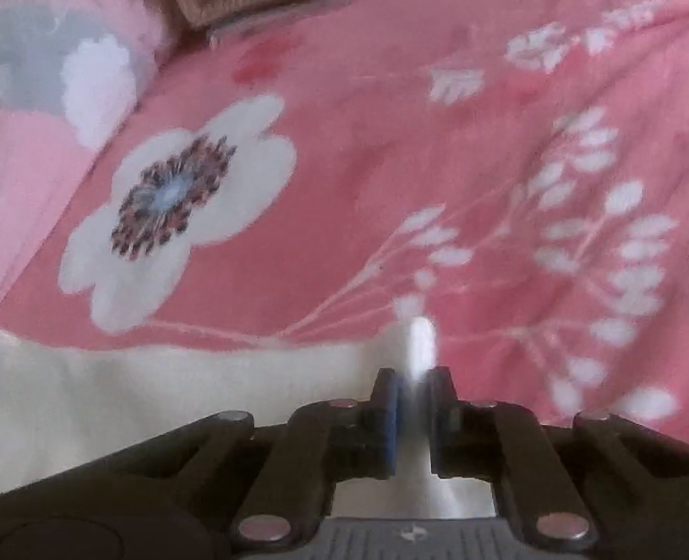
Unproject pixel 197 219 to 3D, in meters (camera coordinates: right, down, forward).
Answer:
(-0.106, -0.042, 0.354)

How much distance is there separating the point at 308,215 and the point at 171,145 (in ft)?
0.801

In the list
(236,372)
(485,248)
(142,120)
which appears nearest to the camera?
(236,372)

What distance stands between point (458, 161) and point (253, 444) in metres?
0.209

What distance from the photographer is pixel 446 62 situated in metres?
0.327

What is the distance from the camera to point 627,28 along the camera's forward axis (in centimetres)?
25.9

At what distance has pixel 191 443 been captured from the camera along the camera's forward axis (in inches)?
3.23

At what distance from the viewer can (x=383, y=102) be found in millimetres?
331

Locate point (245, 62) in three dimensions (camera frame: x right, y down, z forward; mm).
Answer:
(-115, -236, 521)

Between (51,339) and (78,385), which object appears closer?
(78,385)

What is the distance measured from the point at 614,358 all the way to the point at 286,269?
0.174 metres

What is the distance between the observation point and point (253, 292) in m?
0.278

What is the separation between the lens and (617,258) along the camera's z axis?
0.181 meters

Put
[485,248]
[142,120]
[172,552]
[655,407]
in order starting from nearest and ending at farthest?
1. [172,552]
2. [655,407]
3. [485,248]
4. [142,120]

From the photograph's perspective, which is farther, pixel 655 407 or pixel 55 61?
pixel 55 61

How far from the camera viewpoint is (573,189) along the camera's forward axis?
0.210 metres

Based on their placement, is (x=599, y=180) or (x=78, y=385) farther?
(x=78, y=385)

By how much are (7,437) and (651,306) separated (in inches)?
14.57

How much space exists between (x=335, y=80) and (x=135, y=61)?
1.026 feet

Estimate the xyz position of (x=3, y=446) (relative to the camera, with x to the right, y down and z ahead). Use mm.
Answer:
(-230, 111, 270)

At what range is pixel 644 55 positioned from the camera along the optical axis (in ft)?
0.788

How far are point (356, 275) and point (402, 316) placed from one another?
0.039 metres

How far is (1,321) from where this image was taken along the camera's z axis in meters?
0.415
